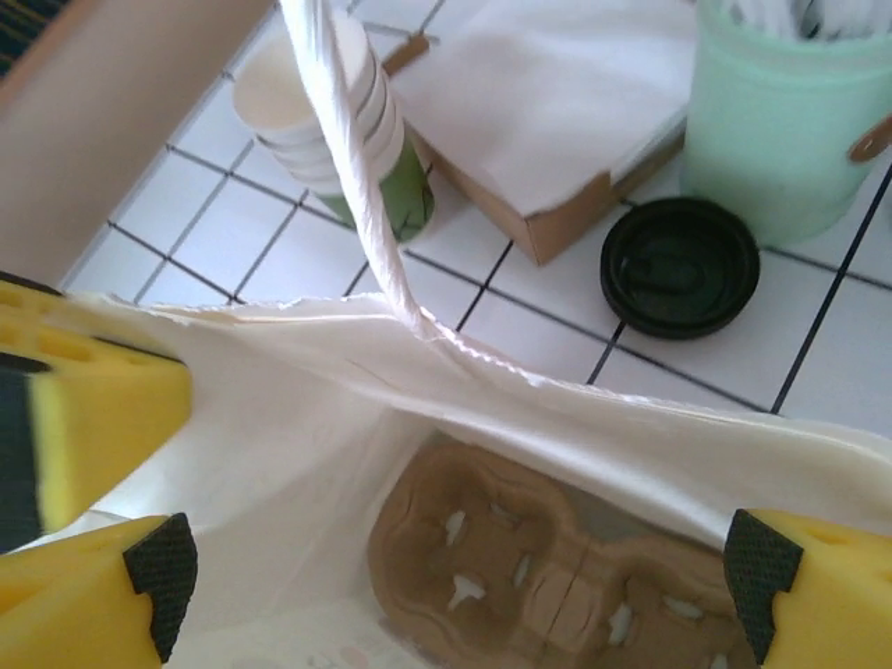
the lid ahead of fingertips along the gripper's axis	10.3 inches
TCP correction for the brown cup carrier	2.1 inches right and 6.1 inches down
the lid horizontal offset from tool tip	5.7 inches right
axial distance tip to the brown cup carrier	5.0 inches
